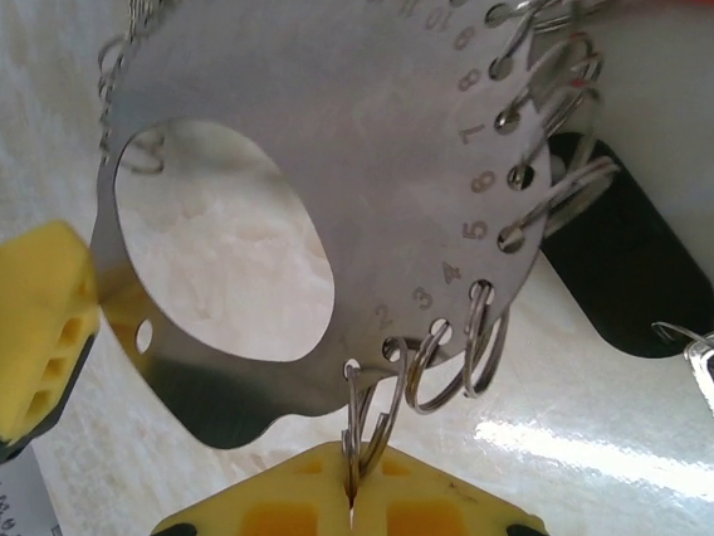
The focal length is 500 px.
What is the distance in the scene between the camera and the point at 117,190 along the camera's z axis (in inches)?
9.39

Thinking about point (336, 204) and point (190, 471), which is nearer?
point (336, 204)

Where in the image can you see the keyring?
(327, 115)

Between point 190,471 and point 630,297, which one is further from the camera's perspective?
point 190,471

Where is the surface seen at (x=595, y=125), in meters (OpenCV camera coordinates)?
(0.046, -0.027, 0.095)

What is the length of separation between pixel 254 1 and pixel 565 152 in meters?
0.076

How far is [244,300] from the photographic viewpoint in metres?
0.191

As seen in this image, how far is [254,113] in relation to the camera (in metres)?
0.119

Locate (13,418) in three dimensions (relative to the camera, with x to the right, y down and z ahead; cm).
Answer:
(-9.9, 4.3, 13.8)

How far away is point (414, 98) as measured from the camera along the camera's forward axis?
3.55 inches

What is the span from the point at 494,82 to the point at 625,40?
0.028 meters

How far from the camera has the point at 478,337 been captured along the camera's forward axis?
8.6 centimetres

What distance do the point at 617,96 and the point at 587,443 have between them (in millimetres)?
75

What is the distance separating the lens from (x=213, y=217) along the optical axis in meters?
0.190

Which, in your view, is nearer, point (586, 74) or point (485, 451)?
point (586, 74)

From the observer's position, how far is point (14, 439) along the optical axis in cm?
14.3

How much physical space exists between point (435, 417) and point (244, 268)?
89mm

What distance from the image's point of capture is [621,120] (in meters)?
0.092
